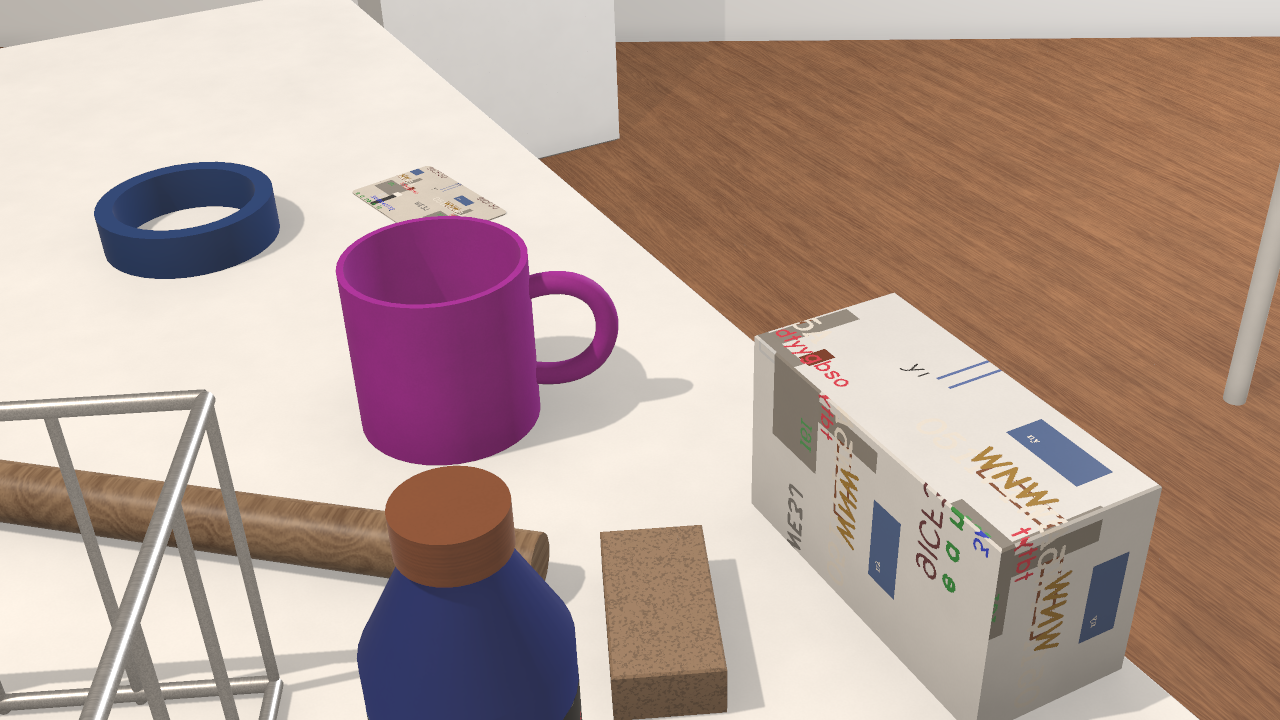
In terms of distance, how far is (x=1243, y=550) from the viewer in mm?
1539

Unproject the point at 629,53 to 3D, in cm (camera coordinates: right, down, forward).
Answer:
(-2.2, -64.7, 290.4)

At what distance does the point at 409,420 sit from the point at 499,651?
0.841 ft

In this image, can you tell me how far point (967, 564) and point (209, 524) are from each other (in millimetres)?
283

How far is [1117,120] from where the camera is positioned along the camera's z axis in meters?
2.538

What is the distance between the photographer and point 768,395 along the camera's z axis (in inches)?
20.32

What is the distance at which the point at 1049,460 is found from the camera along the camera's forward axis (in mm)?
443

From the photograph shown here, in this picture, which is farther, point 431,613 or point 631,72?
point 631,72

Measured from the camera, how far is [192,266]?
728mm

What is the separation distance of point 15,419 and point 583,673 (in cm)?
20.3

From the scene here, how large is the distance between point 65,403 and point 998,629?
0.954 ft

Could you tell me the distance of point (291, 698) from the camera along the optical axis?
47.6 centimetres

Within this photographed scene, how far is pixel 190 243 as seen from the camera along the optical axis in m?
0.721

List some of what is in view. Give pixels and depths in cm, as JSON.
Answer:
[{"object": "mug", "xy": [456, 350], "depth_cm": 55.6}]

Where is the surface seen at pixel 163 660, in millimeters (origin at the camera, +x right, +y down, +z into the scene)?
(-171, 108, 493)

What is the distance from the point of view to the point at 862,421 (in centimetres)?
46.4

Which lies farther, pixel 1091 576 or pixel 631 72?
pixel 631 72

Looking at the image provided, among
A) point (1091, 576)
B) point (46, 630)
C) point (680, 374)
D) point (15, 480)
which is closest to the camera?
point (1091, 576)
